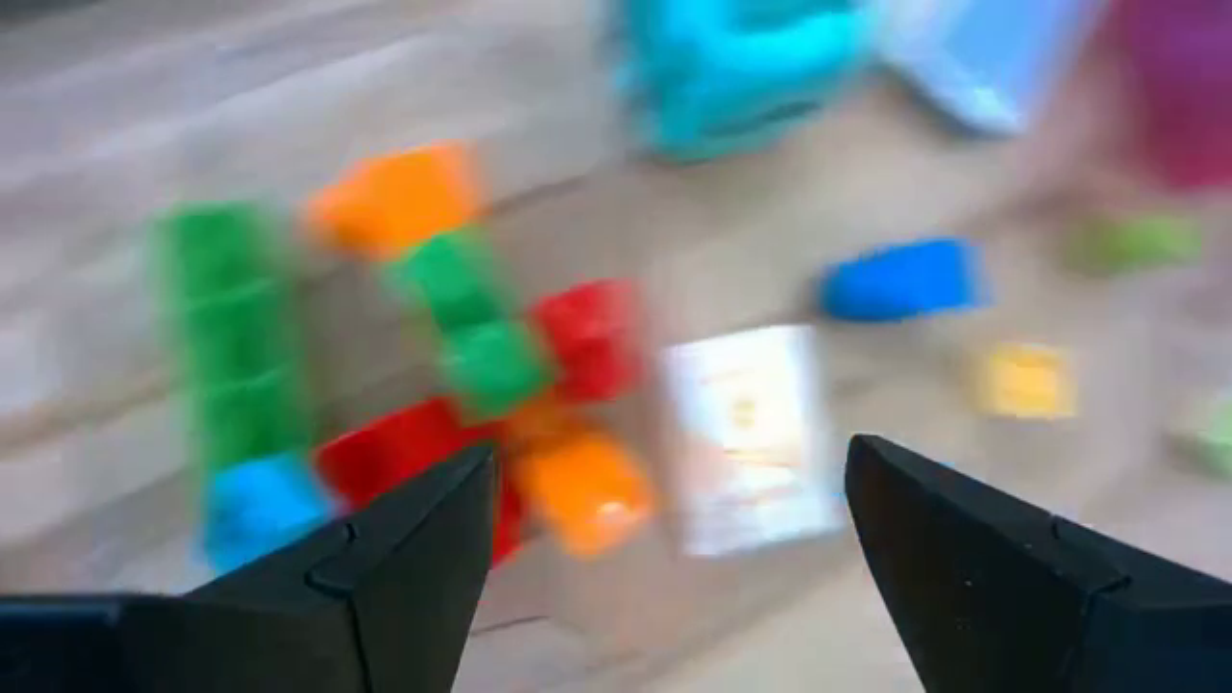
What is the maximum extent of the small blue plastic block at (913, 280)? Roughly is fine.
Around 7 cm.
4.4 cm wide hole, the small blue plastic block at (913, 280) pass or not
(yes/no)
Yes.
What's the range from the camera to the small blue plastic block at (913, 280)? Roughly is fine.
Around 27 cm.
